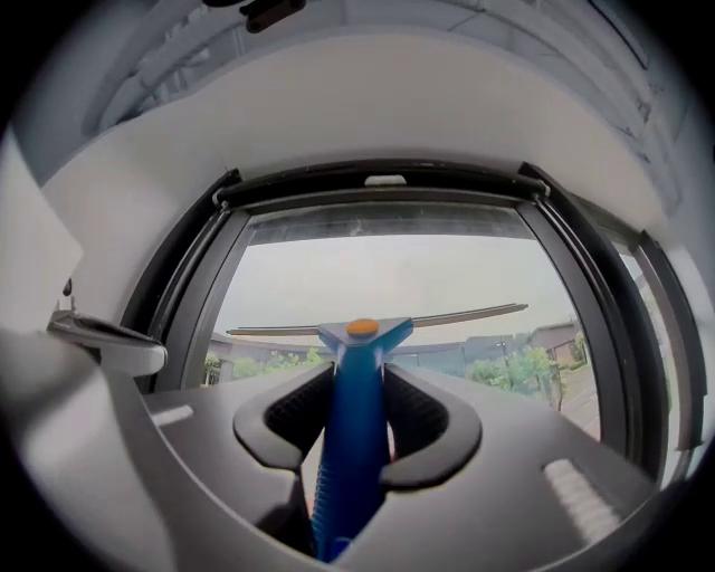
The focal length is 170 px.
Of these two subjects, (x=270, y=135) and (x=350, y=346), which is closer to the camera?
(x=350, y=346)

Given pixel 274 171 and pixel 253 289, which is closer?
pixel 253 289

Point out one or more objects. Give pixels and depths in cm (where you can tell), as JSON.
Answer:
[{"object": "glass", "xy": [392, 278]}, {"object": "blade", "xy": [447, 317]}, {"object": "squeegee", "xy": [356, 385], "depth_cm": 8.8}]

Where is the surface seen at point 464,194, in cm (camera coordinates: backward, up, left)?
(-33.6, 21.1, -25.0)

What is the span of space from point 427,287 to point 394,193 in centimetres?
22.9

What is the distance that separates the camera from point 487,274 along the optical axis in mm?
276

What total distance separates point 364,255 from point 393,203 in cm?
16.4

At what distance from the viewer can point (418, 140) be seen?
0.324 meters

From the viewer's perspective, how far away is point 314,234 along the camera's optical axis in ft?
1.178

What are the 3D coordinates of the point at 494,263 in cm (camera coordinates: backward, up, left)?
(-28.4, 4.1, -27.2)

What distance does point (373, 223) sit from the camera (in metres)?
0.356

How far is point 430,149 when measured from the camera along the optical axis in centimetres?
33.9

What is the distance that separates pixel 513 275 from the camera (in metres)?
0.268

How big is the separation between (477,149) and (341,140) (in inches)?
13.88

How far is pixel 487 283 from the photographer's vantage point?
270 mm

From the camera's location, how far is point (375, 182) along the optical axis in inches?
11.14

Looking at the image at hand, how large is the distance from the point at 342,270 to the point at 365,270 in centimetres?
4.4
